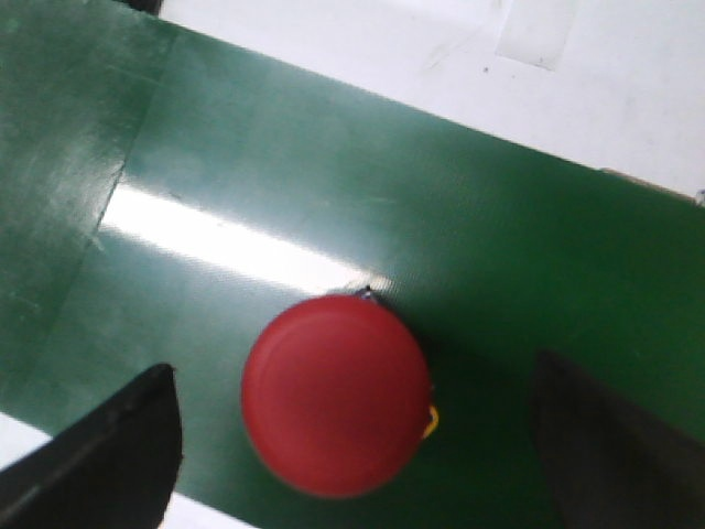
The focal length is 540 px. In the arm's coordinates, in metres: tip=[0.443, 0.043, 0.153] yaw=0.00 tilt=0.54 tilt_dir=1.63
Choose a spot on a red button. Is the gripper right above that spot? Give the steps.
Red button: pixel (336, 382)
Going straight down, the gripper lands at: (363, 399)
Gap right in the picture ≈ -0.007 m
Gap up in the picture ≈ 0.004 m
Picture right, in the arm's axes = (cos(yaw), sin(yaw)) = (cos(0.00), sin(0.00)) = (1.000, 0.000)
Picture up, in the arm's axes = (-sin(yaw), cos(yaw)) = (0.000, 1.000)
Move = gap right * picture right + gap up * picture up = -0.007 * (1.000, 0.000) + 0.004 * (0.000, 1.000) = (-0.007, 0.004) m
New position = tip + move = (0.443, 0.043) + (-0.007, 0.004) = (0.436, 0.047) m
Distance to move = sqrt((-0.007)^2 + 0.004^2) = 0.008 m
Lined up (within 0.02 m)? 0.008 < 0.02, so yes
